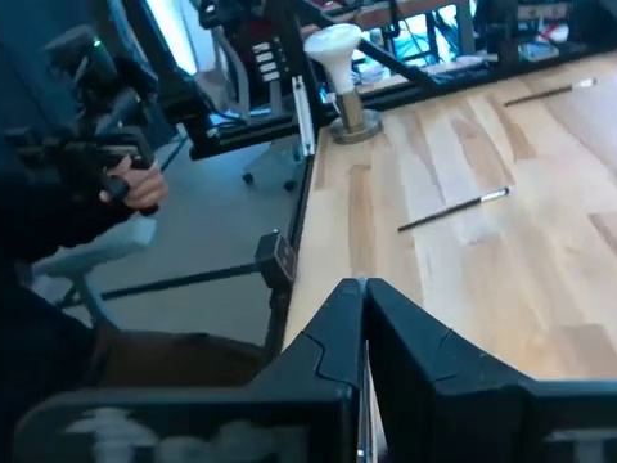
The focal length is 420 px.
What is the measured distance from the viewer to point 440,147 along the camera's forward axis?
0.618m

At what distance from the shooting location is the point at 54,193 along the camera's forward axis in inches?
23.15

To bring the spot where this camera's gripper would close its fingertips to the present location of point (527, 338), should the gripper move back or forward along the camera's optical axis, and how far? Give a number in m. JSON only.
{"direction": "forward", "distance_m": 0.223}

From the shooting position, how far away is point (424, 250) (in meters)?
0.453

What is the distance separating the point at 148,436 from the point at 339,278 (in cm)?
43.2

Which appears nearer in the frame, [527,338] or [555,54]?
[527,338]

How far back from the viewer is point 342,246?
19.94 inches

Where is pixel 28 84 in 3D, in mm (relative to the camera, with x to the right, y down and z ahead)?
(-1691, -893, 2600)

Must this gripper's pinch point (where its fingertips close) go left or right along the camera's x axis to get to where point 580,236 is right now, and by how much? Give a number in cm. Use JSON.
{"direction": "right", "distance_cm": 25.1}

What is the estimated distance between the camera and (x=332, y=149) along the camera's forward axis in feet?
2.388

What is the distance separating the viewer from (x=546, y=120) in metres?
0.580

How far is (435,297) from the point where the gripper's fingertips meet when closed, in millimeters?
310

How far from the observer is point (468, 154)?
1.888 ft

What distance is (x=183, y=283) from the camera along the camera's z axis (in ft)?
6.609

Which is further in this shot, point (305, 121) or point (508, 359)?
point (305, 121)

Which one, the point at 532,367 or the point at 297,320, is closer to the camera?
the point at 532,367

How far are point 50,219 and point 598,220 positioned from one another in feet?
2.248

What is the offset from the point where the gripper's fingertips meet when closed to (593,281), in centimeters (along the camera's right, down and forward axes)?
(23.3, 2.6, 24.4)

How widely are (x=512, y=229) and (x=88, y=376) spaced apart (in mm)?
618

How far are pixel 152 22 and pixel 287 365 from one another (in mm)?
754

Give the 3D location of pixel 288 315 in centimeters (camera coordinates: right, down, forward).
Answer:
(-2.0, 8.8, 44.1)

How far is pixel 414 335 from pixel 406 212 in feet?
1.501

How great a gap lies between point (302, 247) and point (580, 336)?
313 millimetres

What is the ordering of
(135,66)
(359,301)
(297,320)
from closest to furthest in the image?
(359,301) → (297,320) → (135,66)

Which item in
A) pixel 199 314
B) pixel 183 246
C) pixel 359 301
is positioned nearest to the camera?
pixel 359 301

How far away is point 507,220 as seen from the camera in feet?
1.466

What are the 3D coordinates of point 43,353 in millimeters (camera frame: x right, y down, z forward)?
(-351, 161, 571)
